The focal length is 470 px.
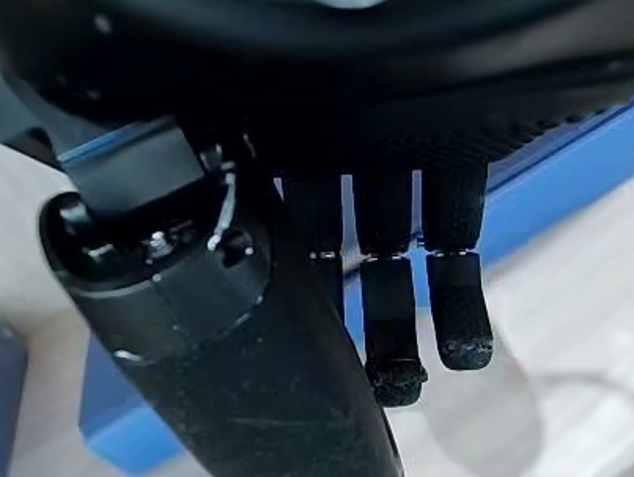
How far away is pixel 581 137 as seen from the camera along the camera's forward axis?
243mm

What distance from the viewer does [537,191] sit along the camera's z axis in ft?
0.802

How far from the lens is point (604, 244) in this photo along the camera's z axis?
233 mm

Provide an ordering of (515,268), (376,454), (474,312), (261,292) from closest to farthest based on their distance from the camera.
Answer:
(261,292), (376,454), (474,312), (515,268)

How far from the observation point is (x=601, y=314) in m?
0.207

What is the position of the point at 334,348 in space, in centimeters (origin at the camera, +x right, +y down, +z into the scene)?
(0.3, 1.7, 7.1)

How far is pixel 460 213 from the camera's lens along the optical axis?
13.9cm

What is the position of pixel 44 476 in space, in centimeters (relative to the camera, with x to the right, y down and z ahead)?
(-15.8, 13.8, 26.7)

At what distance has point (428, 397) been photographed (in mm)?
211

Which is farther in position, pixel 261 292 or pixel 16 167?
pixel 16 167

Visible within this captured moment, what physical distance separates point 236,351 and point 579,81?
53mm

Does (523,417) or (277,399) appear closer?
(277,399)

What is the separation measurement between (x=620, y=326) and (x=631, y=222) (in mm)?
65

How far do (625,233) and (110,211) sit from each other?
24.8cm

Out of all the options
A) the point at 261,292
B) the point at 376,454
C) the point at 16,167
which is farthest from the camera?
the point at 16,167

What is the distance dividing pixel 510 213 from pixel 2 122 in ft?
0.752

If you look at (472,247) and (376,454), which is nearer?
(376,454)

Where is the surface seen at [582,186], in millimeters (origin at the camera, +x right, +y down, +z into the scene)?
(138, -26, 251)

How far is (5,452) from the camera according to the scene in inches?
11.43

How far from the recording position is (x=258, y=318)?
6.1cm

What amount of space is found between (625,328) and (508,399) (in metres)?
0.057

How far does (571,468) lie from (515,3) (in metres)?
0.173

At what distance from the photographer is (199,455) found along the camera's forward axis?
6.9 cm
